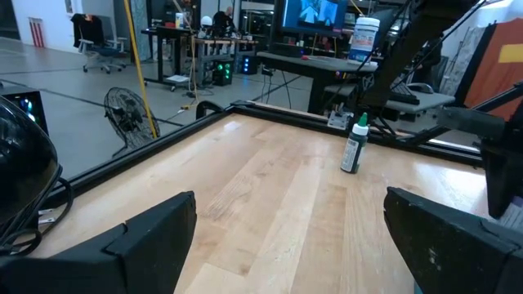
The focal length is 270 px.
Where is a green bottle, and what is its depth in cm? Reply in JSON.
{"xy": [354, 147], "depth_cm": 51.8}
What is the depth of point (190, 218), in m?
0.100
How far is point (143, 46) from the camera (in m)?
4.485
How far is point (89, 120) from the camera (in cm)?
279.2
